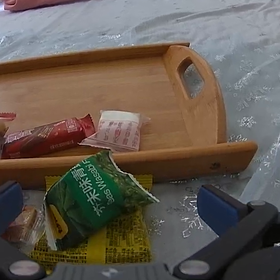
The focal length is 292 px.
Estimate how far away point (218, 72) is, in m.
0.33
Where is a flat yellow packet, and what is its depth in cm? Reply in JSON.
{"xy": [115, 240], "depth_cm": 14.6}
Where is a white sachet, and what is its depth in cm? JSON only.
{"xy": [119, 134], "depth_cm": 22.7}
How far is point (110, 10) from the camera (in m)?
0.81
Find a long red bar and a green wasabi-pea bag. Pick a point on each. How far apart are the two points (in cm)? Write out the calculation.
Long red bar: pixel (47, 138), depth ≈ 23.3 cm
Green wasabi-pea bag: pixel (98, 197), depth ≈ 15.1 cm
Gap in the image plane ≈ 5.2 cm
Depth gap = 23.3 - 15.1 = 8.2 cm
Straight-line distance = √(gap in the image plane² + depth gap²) = √(5.2² + 8.2²) = 9.7 cm
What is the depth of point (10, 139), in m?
0.23
